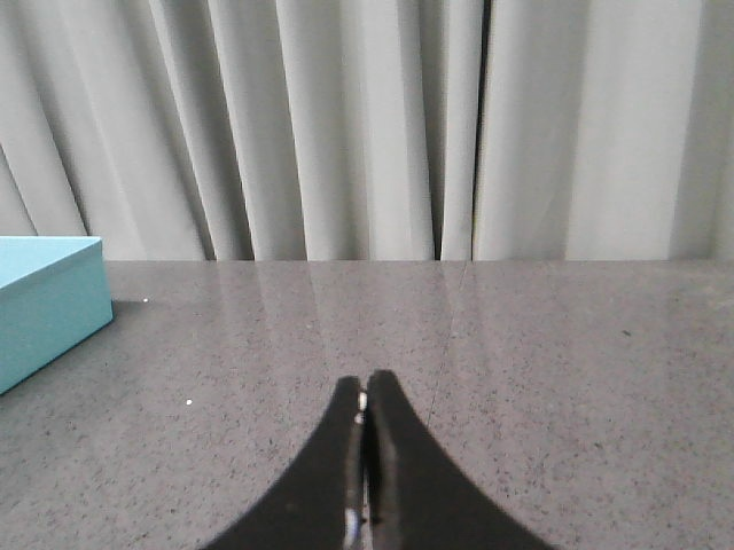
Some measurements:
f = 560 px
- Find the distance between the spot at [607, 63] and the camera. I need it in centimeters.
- 63.8 cm
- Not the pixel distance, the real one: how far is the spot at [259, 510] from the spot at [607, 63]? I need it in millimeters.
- 685 mm
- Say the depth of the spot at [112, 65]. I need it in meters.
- 0.759 m
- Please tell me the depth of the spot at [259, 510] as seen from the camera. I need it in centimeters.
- 6.9 cm
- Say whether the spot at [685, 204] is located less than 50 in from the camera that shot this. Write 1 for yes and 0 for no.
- 1
